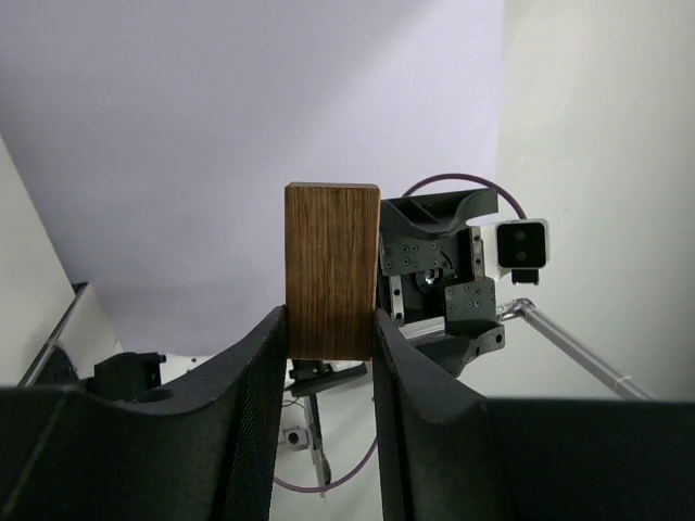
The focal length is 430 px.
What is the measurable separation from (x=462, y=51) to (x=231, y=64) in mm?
440

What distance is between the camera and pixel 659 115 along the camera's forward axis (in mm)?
1142

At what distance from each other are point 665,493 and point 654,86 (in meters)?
1.402

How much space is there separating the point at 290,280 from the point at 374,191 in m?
0.041

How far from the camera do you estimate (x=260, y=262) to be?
2.800 ft

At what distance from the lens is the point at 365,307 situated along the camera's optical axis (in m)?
0.145

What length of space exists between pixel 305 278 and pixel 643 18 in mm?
1270

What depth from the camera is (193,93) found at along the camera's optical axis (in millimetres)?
696

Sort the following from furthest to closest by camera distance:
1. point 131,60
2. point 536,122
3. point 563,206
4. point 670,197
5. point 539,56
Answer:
point 670,197
point 563,206
point 536,122
point 539,56
point 131,60

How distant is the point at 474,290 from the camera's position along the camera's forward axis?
365 mm

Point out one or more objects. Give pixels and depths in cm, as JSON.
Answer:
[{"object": "brick", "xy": [332, 269], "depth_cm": 14.2}]

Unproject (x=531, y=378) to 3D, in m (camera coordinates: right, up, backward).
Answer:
(0.609, -0.377, -1.385)

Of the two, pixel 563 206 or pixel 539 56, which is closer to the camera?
pixel 539 56

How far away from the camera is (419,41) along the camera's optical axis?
78.2cm

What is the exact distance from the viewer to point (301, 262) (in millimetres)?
142

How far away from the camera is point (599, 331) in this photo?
4.689 ft

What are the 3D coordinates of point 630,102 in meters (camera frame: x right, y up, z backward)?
(0.738, 0.417, -1.090)

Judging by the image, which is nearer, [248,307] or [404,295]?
[404,295]
